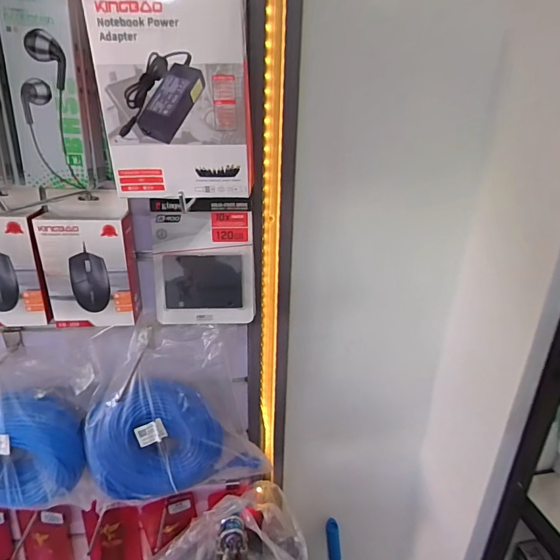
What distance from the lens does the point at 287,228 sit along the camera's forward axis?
51.5 cm

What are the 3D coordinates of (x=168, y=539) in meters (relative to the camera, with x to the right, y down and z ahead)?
(-0.191, 0.447, 0.670)

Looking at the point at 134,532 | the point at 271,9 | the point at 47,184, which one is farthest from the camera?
the point at 134,532

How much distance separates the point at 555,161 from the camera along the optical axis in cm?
37.8

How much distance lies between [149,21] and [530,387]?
0.583m

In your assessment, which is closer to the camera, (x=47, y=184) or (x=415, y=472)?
(x=47, y=184)

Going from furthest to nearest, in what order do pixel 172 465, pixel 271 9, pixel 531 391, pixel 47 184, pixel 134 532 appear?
pixel 134 532 > pixel 172 465 > pixel 531 391 > pixel 271 9 > pixel 47 184

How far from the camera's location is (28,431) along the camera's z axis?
0.517 metres

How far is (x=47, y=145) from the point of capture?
1.261 ft

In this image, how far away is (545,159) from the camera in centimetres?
39.6

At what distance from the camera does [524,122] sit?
1.395 ft

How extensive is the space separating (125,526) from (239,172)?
64.8cm

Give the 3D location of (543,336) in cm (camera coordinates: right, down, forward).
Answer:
(31.5, 6.8, 46.5)

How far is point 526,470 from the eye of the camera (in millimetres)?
530

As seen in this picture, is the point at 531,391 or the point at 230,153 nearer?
the point at 230,153

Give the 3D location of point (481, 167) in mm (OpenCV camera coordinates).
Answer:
(266, -149, 513)

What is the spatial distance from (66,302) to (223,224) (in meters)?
0.214

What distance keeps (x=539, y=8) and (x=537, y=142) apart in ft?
0.523

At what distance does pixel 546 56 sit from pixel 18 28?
512 mm

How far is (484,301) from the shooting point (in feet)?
1.838

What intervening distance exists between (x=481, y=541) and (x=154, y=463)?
0.519 metres

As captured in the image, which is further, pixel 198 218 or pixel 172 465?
pixel 172 465

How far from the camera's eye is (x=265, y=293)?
577 millimetres
